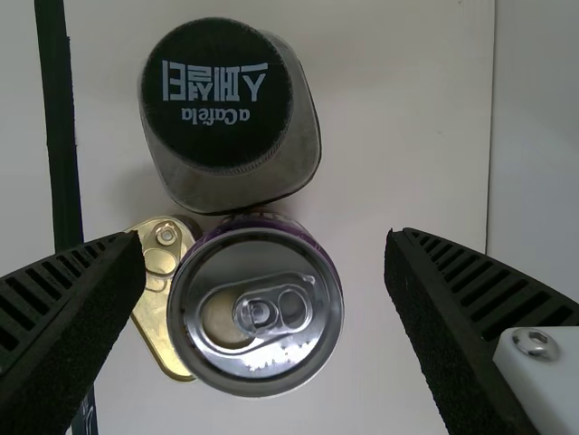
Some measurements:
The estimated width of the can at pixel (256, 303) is 2 inches.
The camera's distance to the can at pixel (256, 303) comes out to 4 inches.
